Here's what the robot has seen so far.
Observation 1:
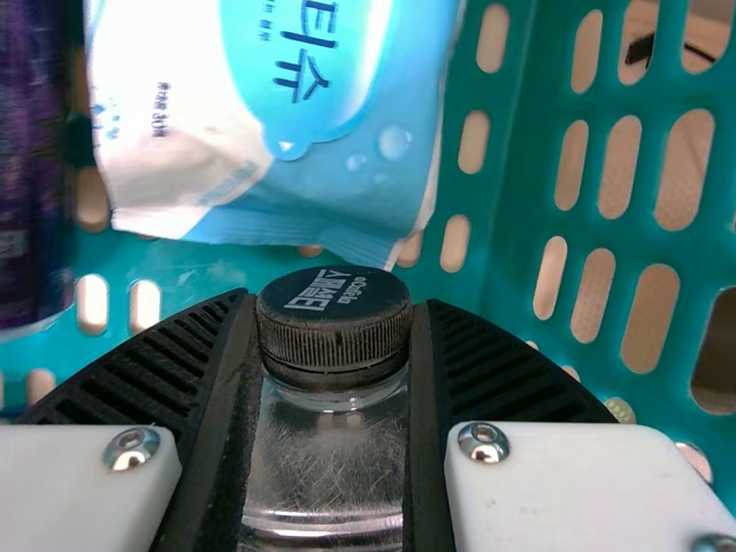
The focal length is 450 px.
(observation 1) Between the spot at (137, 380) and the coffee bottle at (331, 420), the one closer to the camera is the spot at (137, 380).
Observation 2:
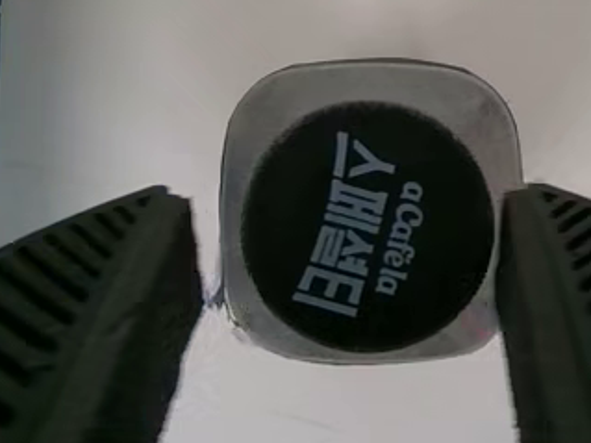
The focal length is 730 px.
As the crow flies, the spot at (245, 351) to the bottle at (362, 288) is 181 mm.
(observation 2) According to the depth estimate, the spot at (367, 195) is 106 mm from the camera.
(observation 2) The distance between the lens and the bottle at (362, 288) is 107 mm.
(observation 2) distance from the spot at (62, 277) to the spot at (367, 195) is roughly 44 mm
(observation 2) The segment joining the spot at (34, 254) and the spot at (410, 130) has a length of 56 mm.
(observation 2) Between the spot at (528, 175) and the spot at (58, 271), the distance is 201 mm.
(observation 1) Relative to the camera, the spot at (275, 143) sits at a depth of 110 mm.
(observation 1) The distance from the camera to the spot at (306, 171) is 114 mm.
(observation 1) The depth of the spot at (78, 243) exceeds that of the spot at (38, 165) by 38 mm.
